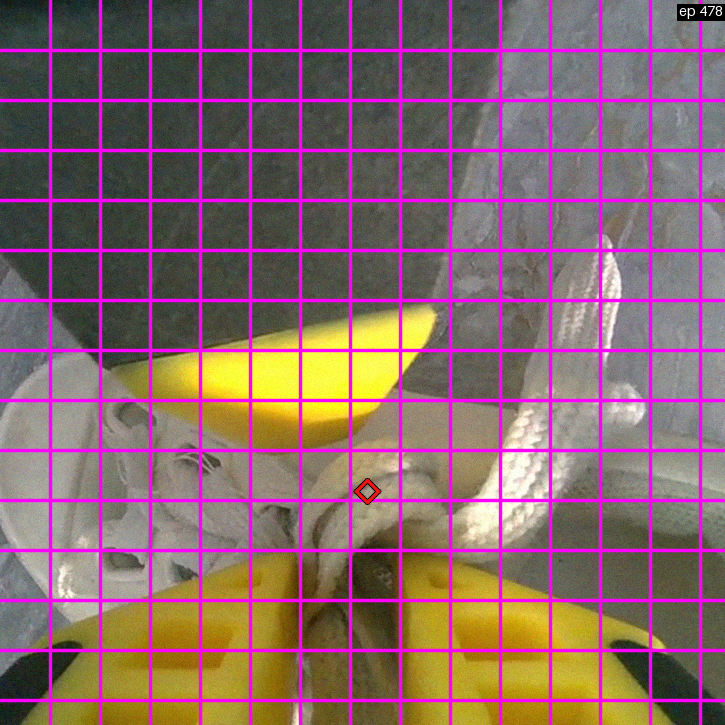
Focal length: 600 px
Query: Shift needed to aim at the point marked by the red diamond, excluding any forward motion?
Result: Right 0.1 inches / up 0.7 inches
